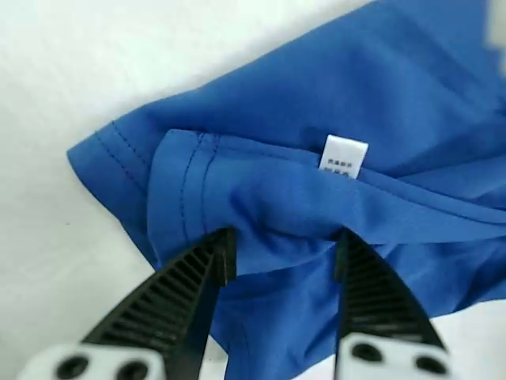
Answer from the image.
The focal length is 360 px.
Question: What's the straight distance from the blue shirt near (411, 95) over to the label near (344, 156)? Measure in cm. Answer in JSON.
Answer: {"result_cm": 3.2}

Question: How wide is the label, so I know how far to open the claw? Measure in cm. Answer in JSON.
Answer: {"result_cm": 1.5}

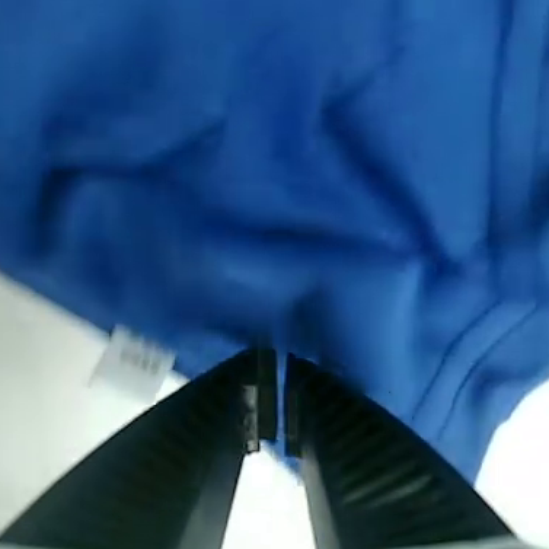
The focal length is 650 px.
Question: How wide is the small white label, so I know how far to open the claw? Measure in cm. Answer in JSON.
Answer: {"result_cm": 1.6}

